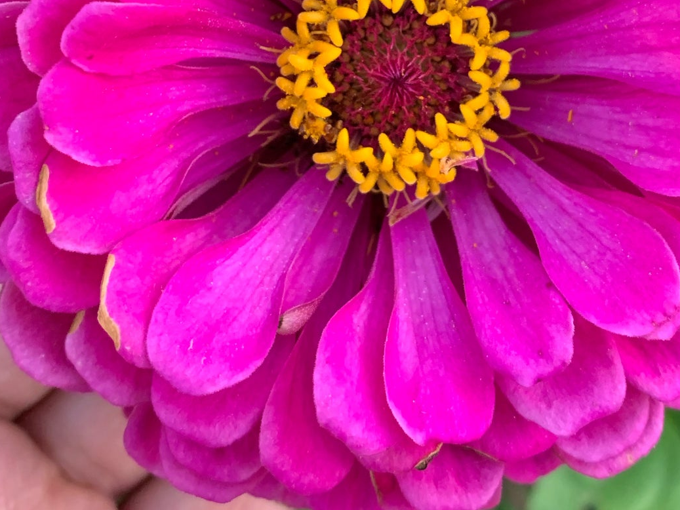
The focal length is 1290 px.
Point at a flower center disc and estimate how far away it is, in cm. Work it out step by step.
Location: (395, 80)
Endpoints: (284, 29), (497, 136)
Span in the image = √((497 − 284)² + (136 − 29)²) = 238 px
Physical span ≈ 2.8 cm
Distance = focal length × physical span ÷ span in the image = 1290 × 2.8 ÷ 238 = 15.2 cm
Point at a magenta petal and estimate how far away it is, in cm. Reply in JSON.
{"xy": [651, 42], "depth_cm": 14.4}
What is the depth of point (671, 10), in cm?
14.2
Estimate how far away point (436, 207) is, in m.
0.16
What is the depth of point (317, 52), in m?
0.15
